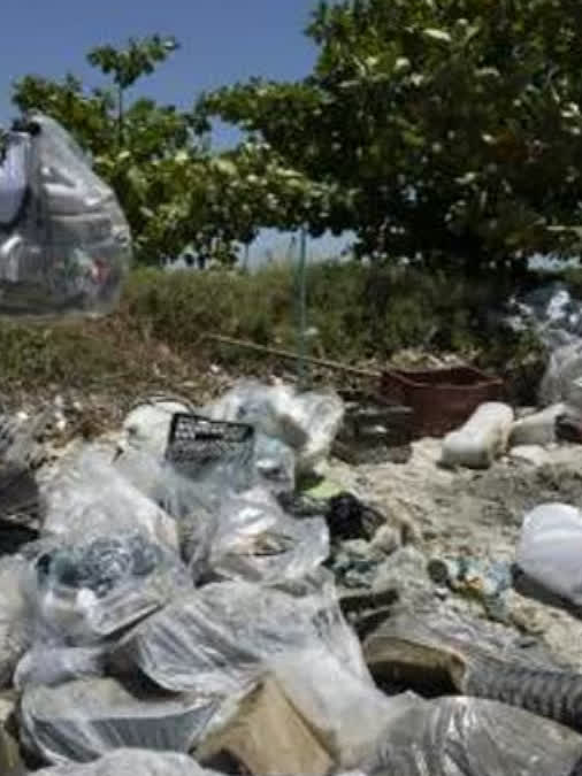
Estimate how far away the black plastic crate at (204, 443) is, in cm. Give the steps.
Edges: (166, 443), (254, 443)
True size ≈ 35.4 cm
Size in the image = 254 − 166 = 88 px
Focal length ≈ 1280 px
Depth = focal length × true size / size in the image = 1280 × 35.4 / 88 = 514.9 cm
